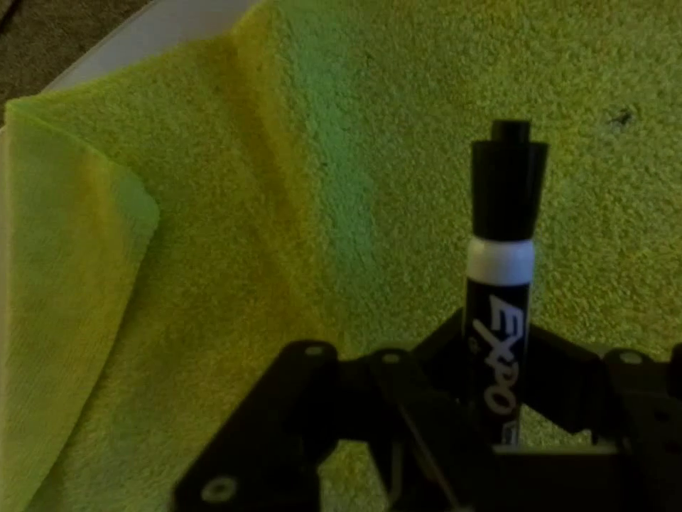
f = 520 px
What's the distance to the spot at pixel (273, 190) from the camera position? 198 mm
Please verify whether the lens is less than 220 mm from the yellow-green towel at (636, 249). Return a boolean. true
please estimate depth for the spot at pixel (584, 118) 170 mm
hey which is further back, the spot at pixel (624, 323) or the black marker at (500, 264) the spot at pixel (624, 323)
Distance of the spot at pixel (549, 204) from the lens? 175 mm
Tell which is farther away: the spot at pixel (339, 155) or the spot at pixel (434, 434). the spot at pixel (339, 155)
